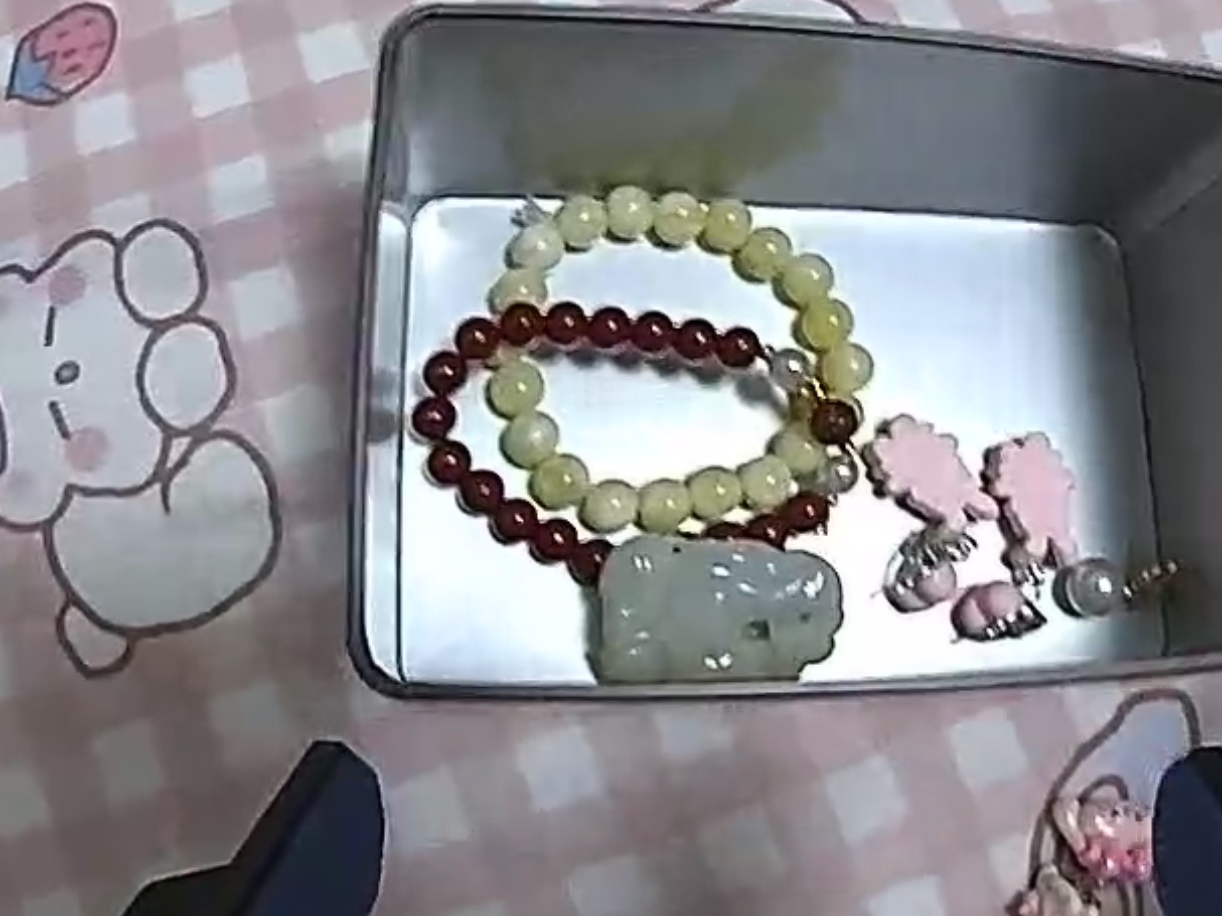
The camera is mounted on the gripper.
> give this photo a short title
jewelry in a metal tin
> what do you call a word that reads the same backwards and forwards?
a palindrome
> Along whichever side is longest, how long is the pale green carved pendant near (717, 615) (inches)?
It comes to about 1.7 inches.
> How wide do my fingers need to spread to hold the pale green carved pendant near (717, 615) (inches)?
I'd say 0.9 inches.
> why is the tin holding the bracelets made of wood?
it isn't wood, it's shiny metal
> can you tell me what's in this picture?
a silver metal tin holding beaded bracelets, a pale carved piece and some pink trinkets sits on a pink checked cloth with cartoon drawings, with dark gripper tips at the bottom edge.
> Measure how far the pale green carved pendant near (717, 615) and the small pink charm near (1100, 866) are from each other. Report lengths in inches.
Close to 3.4 inches.
